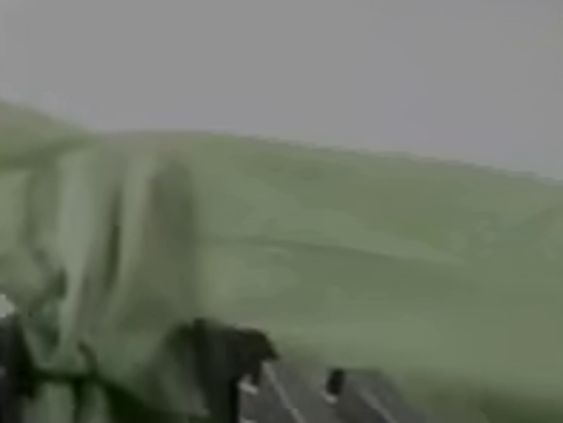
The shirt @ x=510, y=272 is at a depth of 288 mm.
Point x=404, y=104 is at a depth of 364 mm.
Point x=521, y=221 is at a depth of 306 mm.
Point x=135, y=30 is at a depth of 360 mm.
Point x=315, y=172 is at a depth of 298 mm.
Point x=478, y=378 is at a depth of 274 mm.
